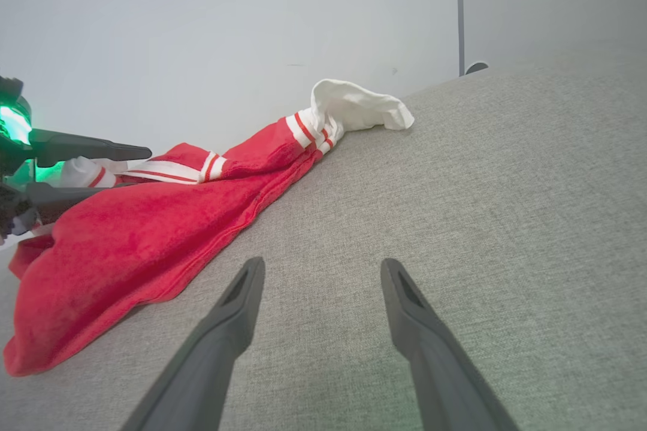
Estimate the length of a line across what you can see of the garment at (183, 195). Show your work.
Real span ~ 27.5 cm
Edges: (19, 290), (367, 90)
Apparent span = sqrt((367 - 19)**2 + (290 - 90)**2) = 401 px
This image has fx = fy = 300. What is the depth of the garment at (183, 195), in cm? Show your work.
Depth = focal length * real span / apparent span = 300 * 27.5 / 401 = 20.6 cm
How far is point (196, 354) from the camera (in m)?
0.069
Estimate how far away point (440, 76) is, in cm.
49.4
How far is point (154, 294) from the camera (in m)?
0.202
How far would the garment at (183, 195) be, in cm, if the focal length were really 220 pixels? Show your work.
Depth = focal length * real span / apparent span = 220 * 27.5 / 401 = 15.1 cm
